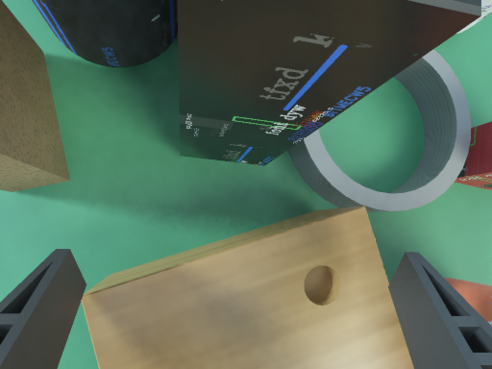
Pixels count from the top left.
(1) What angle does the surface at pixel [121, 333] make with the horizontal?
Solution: ~0°
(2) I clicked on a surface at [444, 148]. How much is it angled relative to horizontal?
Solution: ~90°
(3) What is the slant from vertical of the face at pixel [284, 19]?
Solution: ~0°
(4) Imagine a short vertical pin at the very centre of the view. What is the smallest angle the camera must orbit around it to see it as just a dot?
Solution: ~12°
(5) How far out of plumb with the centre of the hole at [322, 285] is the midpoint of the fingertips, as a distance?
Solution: ~3.5 cm
